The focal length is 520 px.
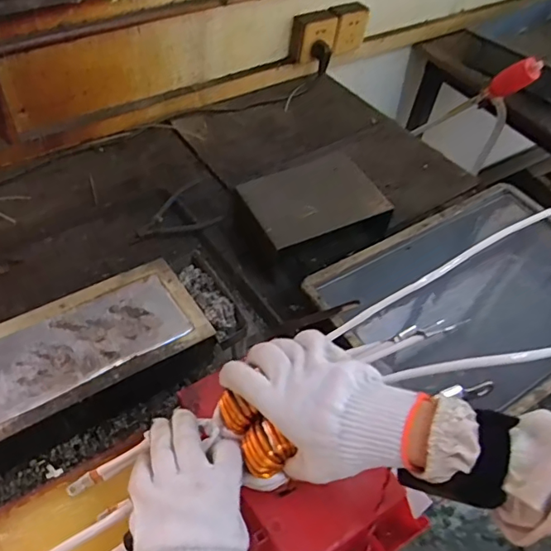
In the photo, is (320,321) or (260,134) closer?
(320,321)

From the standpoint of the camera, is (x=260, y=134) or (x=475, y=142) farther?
(x=475, y=142)

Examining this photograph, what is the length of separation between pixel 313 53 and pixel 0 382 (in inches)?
36.58

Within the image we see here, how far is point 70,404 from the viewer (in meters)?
0.536

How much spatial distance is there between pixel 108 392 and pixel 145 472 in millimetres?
155

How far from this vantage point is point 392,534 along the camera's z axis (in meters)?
0.506

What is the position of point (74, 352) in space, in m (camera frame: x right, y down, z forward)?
(-0.230, 0.087, 0.578)

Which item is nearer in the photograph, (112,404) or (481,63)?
(112,404)

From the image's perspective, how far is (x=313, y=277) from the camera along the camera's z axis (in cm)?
71.2

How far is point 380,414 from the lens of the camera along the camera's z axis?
371 millimetres

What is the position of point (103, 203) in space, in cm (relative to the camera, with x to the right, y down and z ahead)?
(-28.5, -11.9, 85.2)

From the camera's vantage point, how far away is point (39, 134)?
927mm

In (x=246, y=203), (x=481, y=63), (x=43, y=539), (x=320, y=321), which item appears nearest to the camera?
(x=43, y=539)

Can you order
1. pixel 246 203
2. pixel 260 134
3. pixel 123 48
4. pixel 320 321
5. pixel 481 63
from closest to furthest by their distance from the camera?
1. pixel 320 321
2. pixel 246 203
3. pixel 123 48
4. pixel 260 134
5. pixel 481 63

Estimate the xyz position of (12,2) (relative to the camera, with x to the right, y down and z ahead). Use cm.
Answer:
(-39.5, -40.9, 77.8)

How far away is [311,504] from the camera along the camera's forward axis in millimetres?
459

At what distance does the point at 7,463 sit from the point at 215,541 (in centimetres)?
32.3

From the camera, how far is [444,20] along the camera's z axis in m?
1.369

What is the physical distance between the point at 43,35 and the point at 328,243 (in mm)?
565

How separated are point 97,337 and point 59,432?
112 mm

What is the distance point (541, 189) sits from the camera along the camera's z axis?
2.583 meters

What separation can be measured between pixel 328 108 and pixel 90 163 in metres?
0.522

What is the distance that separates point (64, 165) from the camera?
92.8 centimetres
